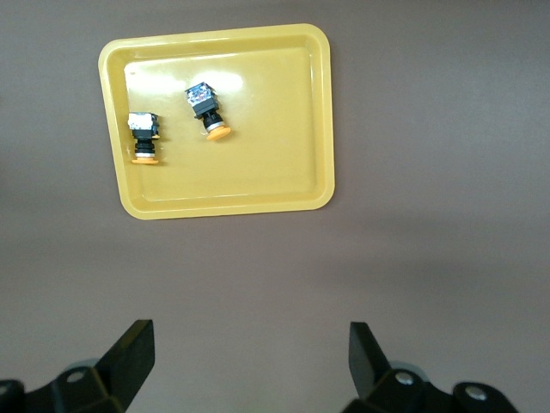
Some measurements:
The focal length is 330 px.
The depth of the point at 70,104 is 52.1 centimeters.
The depth of the point at 159,87 is 51.1 centimeters.
The depth of the point at 50,37 is 50.2 centimeters.
The depth of the point at 461,349 is 58.5 centimeters.
